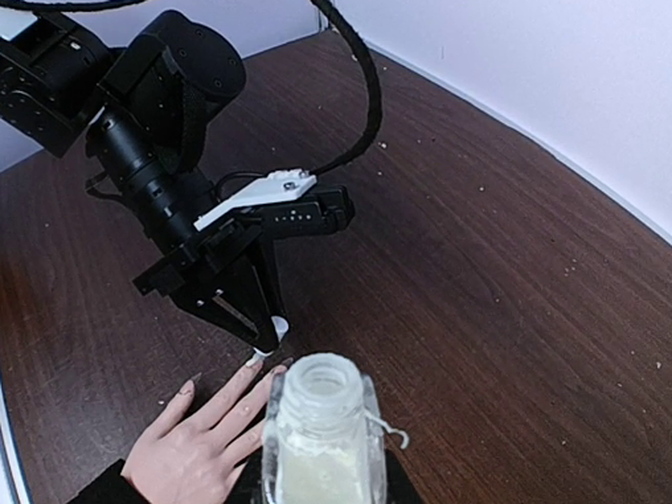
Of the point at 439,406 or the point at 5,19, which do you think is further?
the point at 439,406

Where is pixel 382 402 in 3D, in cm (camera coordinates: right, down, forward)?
(3.9, 12.3, 35.3)

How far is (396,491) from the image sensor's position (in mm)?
72

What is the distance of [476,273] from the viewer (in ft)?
1.413

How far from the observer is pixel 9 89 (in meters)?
0.219

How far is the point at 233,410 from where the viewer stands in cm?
32.8

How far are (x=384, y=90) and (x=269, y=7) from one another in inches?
12.38

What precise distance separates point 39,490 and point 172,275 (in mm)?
252

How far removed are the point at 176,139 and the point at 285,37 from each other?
0.672 meters

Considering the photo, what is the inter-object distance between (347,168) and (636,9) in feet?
1.310

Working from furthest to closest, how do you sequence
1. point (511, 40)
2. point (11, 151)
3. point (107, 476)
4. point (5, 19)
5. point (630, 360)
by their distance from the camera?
1. point (11, 151)
2. point (511, 40)
3. point (630, 360)
4. point (107, 476)
5. point (5, 19)

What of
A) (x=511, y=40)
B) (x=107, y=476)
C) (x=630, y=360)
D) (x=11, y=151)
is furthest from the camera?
(x=11, y=151)

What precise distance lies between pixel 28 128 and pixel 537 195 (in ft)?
1.688

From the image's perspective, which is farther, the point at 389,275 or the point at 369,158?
the point at 369,158

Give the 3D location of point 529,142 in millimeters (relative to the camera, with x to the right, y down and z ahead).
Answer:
(266, -147, 563)

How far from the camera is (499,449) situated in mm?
320

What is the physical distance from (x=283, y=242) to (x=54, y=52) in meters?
0.293

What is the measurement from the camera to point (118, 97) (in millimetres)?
244

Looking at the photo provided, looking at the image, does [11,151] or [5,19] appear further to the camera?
[11,151]

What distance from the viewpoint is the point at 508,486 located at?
0.986ft

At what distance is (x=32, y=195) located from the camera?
53.8 cm

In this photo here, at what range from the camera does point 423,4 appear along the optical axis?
0.632 m

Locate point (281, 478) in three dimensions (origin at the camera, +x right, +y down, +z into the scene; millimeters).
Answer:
(-9, 38, 69)
